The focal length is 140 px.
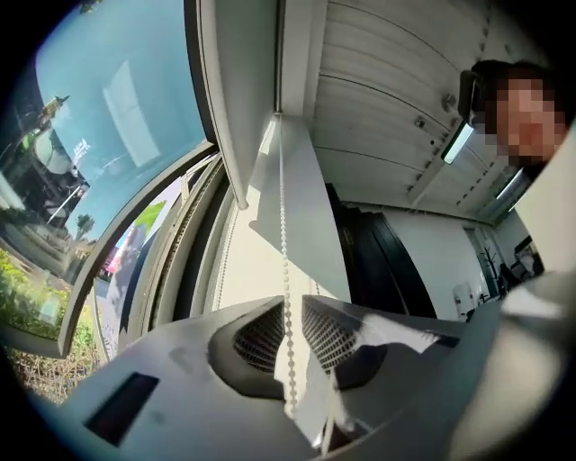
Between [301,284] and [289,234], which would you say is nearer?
[301,284]

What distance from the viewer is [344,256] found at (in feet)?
1.071

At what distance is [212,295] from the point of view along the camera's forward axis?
0.199m

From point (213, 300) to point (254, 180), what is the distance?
316 millimetres

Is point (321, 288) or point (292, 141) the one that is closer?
point (321, 288)

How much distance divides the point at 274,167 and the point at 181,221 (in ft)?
1.068

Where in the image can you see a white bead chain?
(283, 234)

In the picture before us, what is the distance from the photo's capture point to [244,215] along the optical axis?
30.0 centimetres

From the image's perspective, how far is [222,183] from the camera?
30.3cm

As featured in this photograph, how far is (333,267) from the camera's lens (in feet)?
0.798

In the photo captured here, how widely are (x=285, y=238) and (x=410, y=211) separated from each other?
2.794 metres

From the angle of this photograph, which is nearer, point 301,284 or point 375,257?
point 301,284

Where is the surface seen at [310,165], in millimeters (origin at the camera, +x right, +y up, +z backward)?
(69, 224, -442)

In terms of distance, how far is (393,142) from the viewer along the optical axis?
122.2 centimetres

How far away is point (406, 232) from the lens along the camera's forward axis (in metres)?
1.760

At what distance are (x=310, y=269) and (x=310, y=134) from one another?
151.1 centimetres

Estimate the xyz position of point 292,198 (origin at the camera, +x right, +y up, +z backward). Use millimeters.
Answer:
(5, 80, -341)

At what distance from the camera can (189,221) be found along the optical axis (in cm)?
19.7
